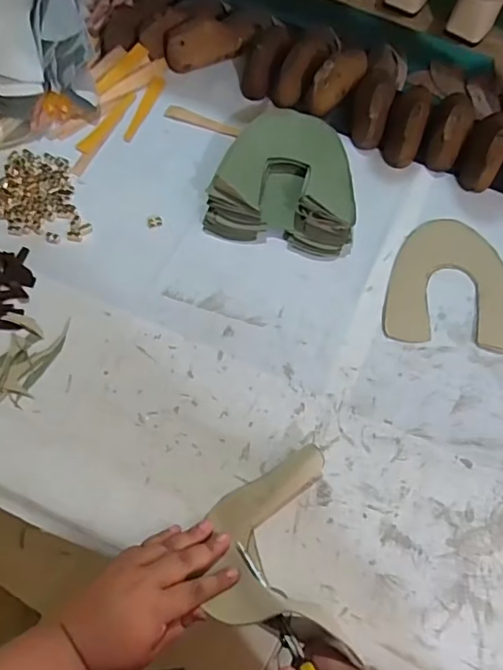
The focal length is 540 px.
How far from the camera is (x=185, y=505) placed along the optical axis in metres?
0.513

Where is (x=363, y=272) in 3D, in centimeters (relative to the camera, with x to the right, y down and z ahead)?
(13.1, -7.3, 63.0)

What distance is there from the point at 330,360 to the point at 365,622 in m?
0.251

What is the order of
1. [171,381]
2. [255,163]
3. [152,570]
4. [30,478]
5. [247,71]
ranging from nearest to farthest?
[152,570] < [30,478] < [171,381] < [255,163] < [247,71]

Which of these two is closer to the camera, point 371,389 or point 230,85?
point 371,389

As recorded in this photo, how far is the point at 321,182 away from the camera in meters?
0.637

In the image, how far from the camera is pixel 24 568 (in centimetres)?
116.9

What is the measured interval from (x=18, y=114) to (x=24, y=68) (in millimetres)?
57

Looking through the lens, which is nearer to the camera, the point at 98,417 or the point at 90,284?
the point at 98,417

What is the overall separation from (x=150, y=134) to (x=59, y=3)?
0.592ft

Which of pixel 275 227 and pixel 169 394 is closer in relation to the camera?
pixel 169 394

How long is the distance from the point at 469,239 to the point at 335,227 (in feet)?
0.567

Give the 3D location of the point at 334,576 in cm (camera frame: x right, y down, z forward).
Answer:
(7.6, 21.9, 49.0)

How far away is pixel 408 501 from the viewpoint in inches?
20.52

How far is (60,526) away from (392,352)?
378mm

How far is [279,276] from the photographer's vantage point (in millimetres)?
626

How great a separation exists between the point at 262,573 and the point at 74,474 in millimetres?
200

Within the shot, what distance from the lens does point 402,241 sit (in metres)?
0.650

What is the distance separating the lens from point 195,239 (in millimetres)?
640

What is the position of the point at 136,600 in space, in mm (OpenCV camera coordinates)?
(-91, 210, 427)

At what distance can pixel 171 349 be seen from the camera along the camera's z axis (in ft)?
1.899

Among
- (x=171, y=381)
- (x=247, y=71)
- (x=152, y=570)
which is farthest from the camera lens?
(x=247, y=71)

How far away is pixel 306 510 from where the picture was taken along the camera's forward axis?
513mm
